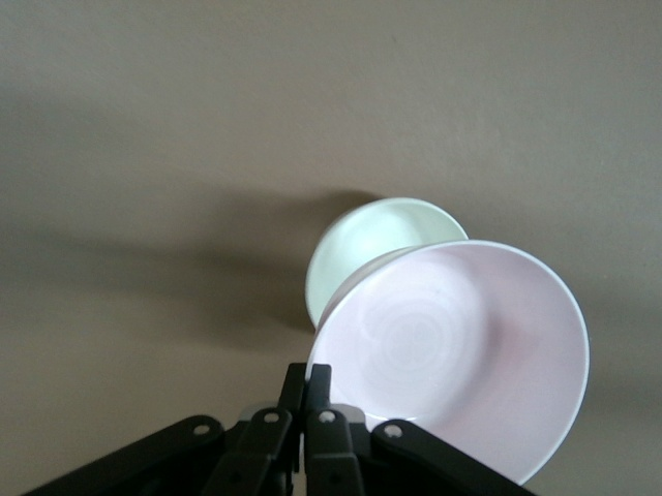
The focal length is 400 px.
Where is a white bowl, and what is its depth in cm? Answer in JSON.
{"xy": [389, 224], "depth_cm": 28.0}
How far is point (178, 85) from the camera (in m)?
0.247
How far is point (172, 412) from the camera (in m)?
0.309
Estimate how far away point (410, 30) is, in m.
0.263
